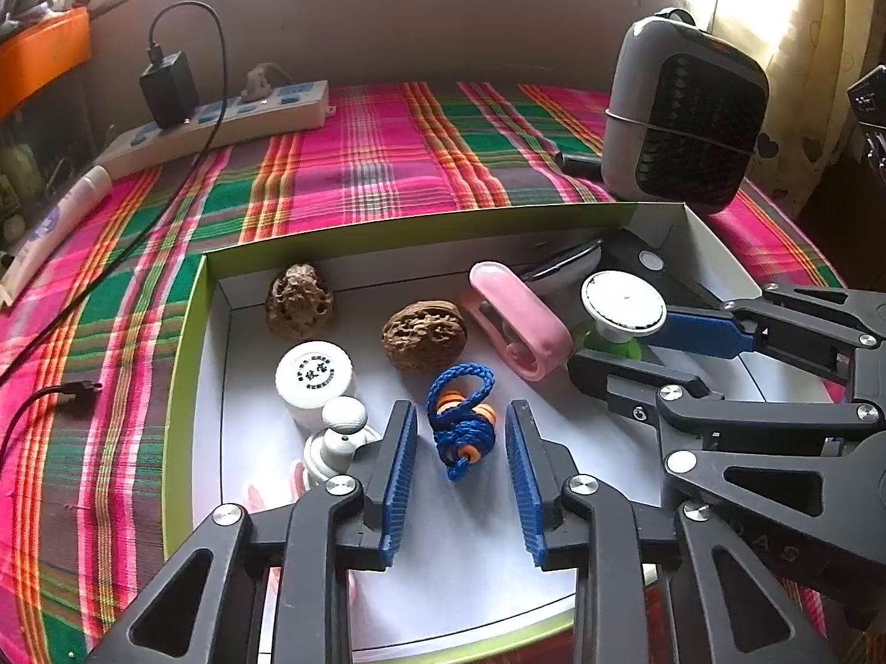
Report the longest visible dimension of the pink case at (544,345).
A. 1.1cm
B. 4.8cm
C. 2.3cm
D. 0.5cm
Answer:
B
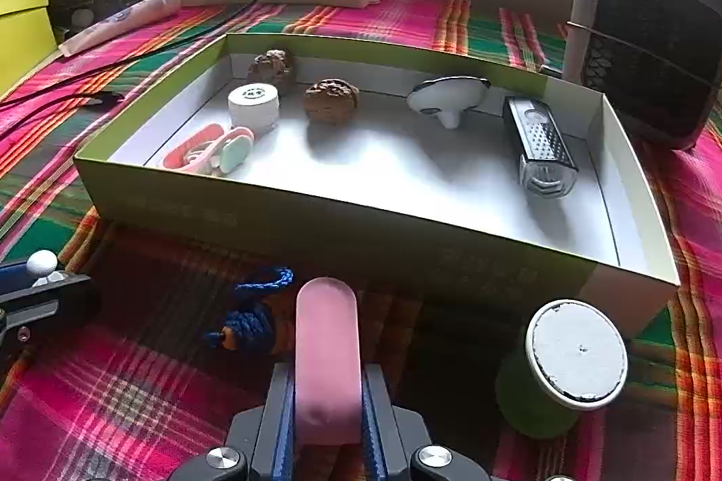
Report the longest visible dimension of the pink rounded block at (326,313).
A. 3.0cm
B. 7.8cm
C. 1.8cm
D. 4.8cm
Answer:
D
